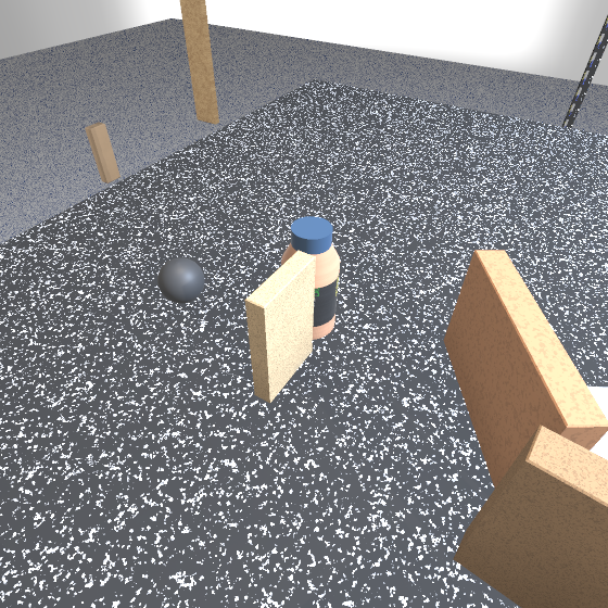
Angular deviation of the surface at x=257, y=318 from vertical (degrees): 0
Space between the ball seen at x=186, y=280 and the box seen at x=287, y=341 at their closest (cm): 9.6
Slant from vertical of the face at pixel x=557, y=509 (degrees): 0
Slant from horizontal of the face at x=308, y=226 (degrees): 0
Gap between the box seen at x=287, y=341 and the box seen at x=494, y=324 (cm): 10.9
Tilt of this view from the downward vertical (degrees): 47
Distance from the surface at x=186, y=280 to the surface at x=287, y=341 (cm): 11.8
